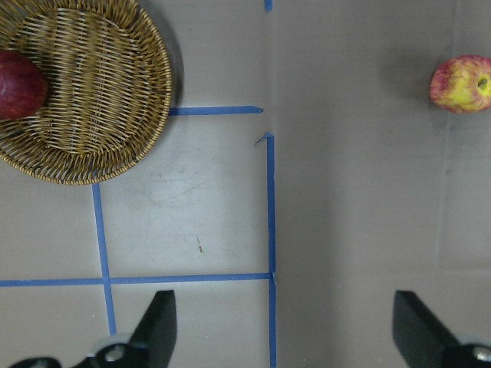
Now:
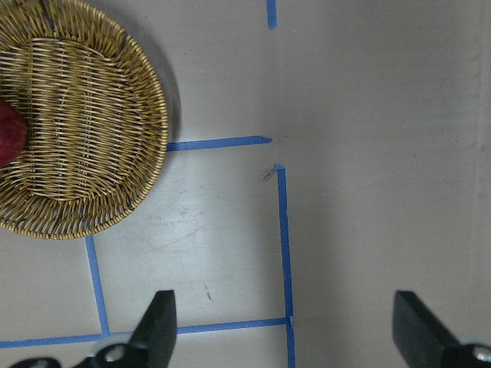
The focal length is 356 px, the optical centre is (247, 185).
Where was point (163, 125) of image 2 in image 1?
[168, 88]
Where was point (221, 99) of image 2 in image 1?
[220, 71]
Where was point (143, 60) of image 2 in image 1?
[152, 30]
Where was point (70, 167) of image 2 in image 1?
[84, 124]
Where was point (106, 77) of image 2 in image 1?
[119, 45]
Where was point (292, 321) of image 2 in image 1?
[274, 277]
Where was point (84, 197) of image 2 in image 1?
[93, 151]
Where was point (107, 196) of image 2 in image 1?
[114, 151]
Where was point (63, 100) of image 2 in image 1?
[81, 63]
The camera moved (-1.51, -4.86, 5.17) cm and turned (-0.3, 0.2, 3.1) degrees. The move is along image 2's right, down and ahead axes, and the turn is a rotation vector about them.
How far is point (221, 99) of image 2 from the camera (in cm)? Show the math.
Match in image 1: (220, 71)
Lens distortion: small
With the camera's turn undone = (220, 71) rotated by (0.3, -0.2, -3.1) degrees = (213, 71)
Parallax in y = 71 - 99 = -28 px
Pixels from centre = 71 - 185 = -114 px
Depth = (focal length × move down - pixels from centre × move ahead) / parallax = (356 × (-4.86) - (-114) × 5.17) / (-28) = (-1730.16 - (-589.38)) / (-28) = -1140.78 / (-28) = 40.7 cm
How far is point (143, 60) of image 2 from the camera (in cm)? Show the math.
Match in image 1: (152, 30)
Lens distortion: small
With the camera's turn undone = (152, 30) rotated by (0.3, -0.2, -3.1) degrees = (142, 33)
Parallax in y = 33 - 60 = -27 px
Pixels from centre = 33 - 185 = -152 px
Depth = (focal length × move down - pixels from centre × move ahead) / parallax = (356 × (-4.86) - (-152) × 5.17) / (-27) = (-1730.16 - (-785.84)) / (-27) = -944.32 / (-27) = 35.0 cm
